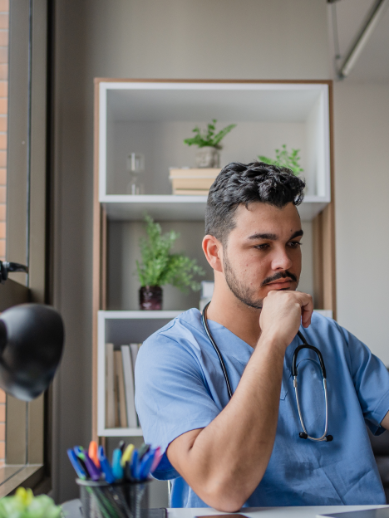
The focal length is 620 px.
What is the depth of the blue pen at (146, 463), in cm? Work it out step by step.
Edge pixels: (150, 450), (142, 480)
Actual size parallel to the image plane ≈ 4.0 cm
Apparent size = √((150 − 142)² + (480 − 450)²) = 31 px
Depth = focal length × actual size ÷ apparent size = 620 × 4.0 ÷ 31 = 80.0 cm
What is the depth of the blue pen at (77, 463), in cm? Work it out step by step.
Edge pixels: (69, 448), (85, 479)
Actual size parallel to the image plane ≈ 4.5 cm
Apparent size = √((85 − 69)² + (479 − 448)²) = 35 px
Depth = focal length × actual size ÷ apparent size = 620 × 4.5 ÷ 35 = 79.7 cm
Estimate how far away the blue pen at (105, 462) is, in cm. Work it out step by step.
Edge pixels: (98, 445), (112, 483)
Actual size parallel to the image plane ≈ 5.0 cm
Apparent size = √((112 − 98)² + (483 − 445)²) = 40 px
Depth = focal length × actual size ÷ apparent size = 620 × 5.0 ÷ 40 = 77.5 cm
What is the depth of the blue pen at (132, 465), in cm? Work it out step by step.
Edge pixels: (134, 449), (133, 481)
Actual size parallel to the image plane ≈ 4.0 cm
Apparent size = √((134 − 133)² + (481 − 449)²) = 32 px
Depth = focal length × actual size ÷ apparent size = 620 × 4.0 ÷ 32 = 77.5 cm
